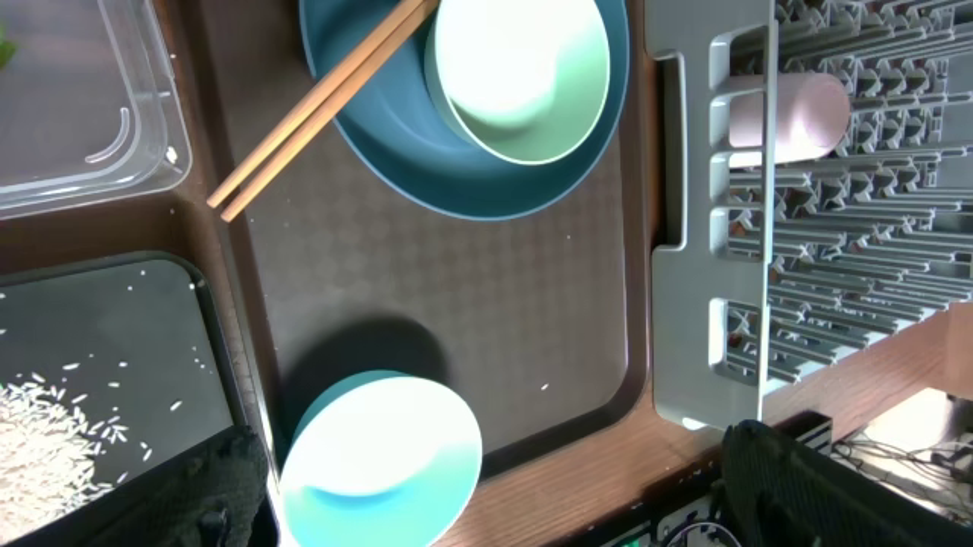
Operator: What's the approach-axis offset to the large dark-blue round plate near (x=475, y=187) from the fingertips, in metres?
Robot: ~0.240 m.
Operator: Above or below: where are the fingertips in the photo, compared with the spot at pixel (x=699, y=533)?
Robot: Above.
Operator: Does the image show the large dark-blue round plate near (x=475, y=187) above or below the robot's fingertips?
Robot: Above.
